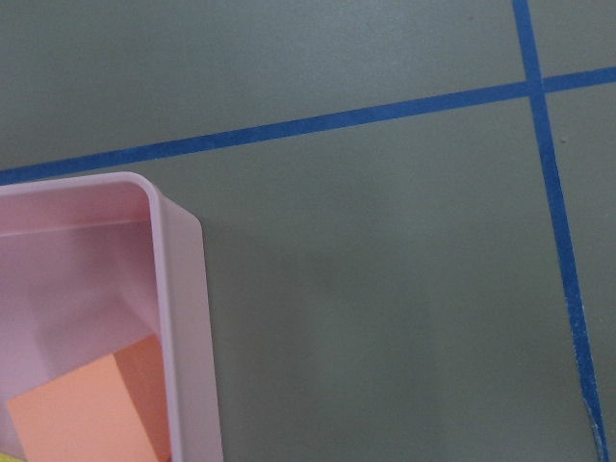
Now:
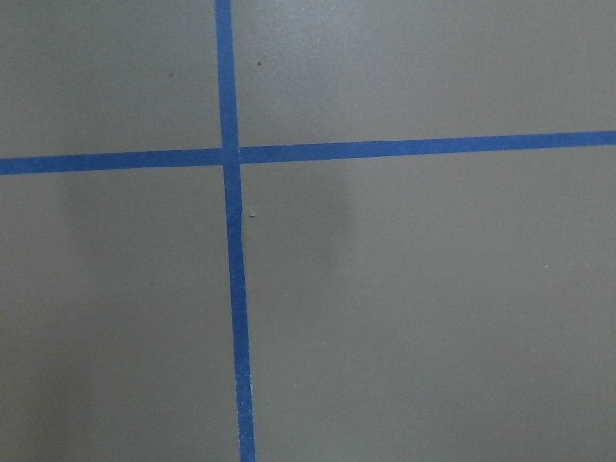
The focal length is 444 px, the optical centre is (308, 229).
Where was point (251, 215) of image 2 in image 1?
[562, 141]
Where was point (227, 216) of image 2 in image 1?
[539, 144]
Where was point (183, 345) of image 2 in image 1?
[512, 271]
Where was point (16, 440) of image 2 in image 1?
[369, 372]
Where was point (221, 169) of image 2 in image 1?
[528, 101]
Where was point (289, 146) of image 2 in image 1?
[590, 71]
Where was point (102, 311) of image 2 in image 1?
[433, 245]
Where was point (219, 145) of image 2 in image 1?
[524, 78]
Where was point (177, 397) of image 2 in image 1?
[513, 323]
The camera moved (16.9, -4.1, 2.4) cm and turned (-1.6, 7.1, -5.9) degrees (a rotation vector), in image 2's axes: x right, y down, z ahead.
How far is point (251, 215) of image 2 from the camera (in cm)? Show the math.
Same point in image 1: (562, 141)
Lens distortion: small
With the camera's turn undone = (562, 141) rotated by (1.6, -7.1, 5.9) degrees = (502, 156)
Parallax in x = 502 - 251 = 251 px
Pixels from centre = 502 - 308 = 194 px
Depth = (focal length * move right - pixels from centre * move ahead) / parallax = (444 * 16.9 - 194 * 2.4) / 251 = (7503.6 - 465.6) / 251 = 7038 / 251 = 28.0 cm
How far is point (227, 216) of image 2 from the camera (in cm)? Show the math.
Same point in image 1: (539, 144)
Lens distortion: small
With the camera's turn undone = (539, 144) rotated by (1.6, -7.1, 5.9) degrees = (482, 156)
Parallax in x = 482 - 227 = 255 px
Pixels from centre = 482 - 308 = 174 px
Depth = (focal length * move right - pixels from centre * move ahead) / parallax = (444 * 16.9 - 174 * 2.4) / 255 = (7503.6 - 417.6) / 255 = 7086 / 255 = 27.8 cm
